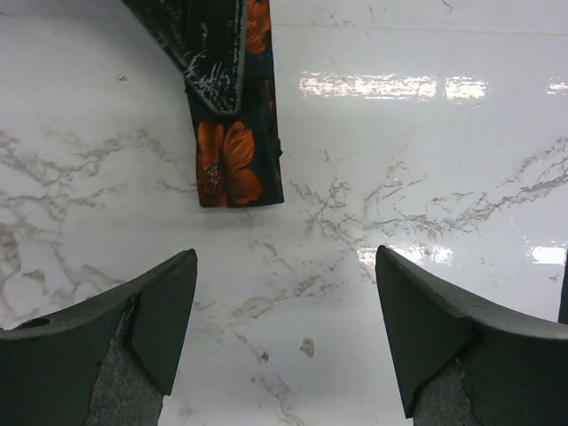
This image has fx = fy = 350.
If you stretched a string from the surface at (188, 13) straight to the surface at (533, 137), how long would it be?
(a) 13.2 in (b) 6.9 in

(b) 6.9 in

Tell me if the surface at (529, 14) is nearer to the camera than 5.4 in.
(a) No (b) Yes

(a) No

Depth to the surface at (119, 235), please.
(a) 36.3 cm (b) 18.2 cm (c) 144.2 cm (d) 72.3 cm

(b) 18.2 cm

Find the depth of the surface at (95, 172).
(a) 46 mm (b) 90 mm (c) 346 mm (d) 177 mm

(d) 177 mm

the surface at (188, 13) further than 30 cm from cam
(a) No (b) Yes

(a) No

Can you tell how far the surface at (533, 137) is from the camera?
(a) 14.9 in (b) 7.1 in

(b) 7.1 in

